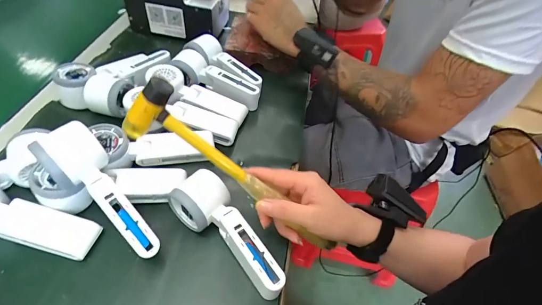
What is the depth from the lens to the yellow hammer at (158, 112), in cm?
31.6
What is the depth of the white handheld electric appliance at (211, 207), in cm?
34.9
